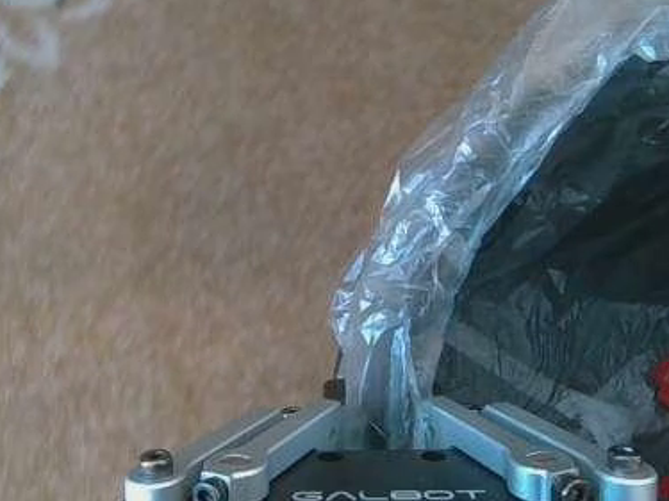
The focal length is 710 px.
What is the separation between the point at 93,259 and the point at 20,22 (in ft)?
0.619

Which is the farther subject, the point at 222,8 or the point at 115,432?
the point at 222,8

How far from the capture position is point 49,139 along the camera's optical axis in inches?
19.40

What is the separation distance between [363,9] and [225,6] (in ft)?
0.359

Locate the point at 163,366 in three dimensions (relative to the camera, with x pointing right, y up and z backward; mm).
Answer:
(-115, -78, -473)

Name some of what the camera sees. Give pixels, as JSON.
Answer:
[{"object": "bin liner", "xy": [470, 239]}]

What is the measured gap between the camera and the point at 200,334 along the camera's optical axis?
0.482 meters

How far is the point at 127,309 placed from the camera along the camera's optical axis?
47.7 cm

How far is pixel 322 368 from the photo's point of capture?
0.490 m

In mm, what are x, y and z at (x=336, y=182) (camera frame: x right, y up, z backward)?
(1, 51, -523)

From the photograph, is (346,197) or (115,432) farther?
(346,197)

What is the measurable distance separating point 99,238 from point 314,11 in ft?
0.798

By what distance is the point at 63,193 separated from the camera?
48.6 centimetres

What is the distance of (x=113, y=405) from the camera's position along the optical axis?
1.514ft

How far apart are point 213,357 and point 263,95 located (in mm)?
198

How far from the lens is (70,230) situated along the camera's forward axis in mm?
482

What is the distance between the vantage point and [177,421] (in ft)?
1.530
